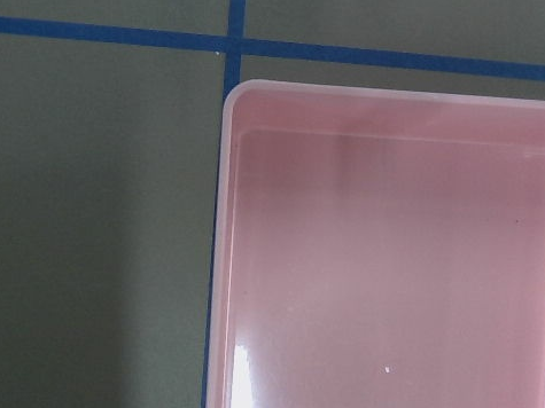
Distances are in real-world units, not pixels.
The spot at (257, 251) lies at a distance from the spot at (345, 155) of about 8.6cm.
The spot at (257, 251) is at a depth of 34.6cm.
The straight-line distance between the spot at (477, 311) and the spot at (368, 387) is 9.0cm.
